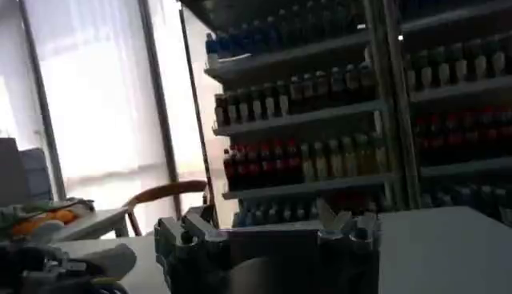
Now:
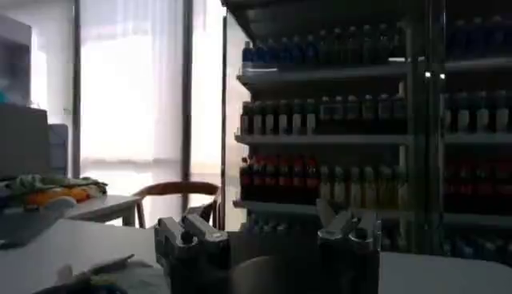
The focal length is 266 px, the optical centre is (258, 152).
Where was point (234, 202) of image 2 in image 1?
[224, 194]
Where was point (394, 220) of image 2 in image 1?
[379, 185]
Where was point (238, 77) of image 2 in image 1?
[206, 70]
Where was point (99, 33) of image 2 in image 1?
[56, 47]
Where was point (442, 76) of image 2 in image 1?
[401, 37]
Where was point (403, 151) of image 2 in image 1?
[378, 116]
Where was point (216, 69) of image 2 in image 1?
[183, 66]
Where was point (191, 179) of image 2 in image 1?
[179, 179]
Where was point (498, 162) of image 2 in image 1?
[463, 112]
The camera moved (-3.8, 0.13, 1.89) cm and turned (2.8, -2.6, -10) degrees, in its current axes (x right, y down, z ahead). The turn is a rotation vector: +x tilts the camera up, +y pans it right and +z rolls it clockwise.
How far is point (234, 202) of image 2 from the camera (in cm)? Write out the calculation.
Same point in image 1: (224, 194)
Lens distortion: small
Corrected for the turn = (224, 194) rotated by (-2.8, 2.6, 10) degrees = (228, 202)
Parallax in x = 228 - 234 = -6 px, too small to triangulate
Depth: about 145.9 cm
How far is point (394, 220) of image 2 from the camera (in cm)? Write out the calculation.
Same point in image 1: (379, 185)
Lens distortion: small
Corrected for the turn = (379, 185) rotated by (-2.8, 2.6, 10) degrees = (386, 221)
Parallax in x = 386 - 394 = -8 px, too small to triangulate
Depth: about 144.5 cm
